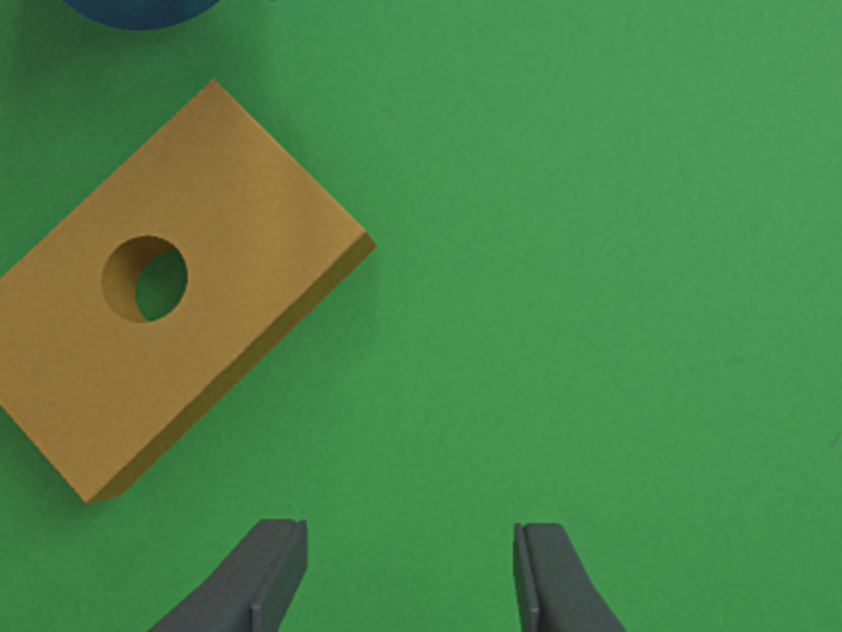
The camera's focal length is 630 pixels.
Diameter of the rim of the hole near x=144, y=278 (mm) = 25
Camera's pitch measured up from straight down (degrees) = 11
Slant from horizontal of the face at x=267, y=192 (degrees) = 0
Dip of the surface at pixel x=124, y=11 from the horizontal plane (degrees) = 84
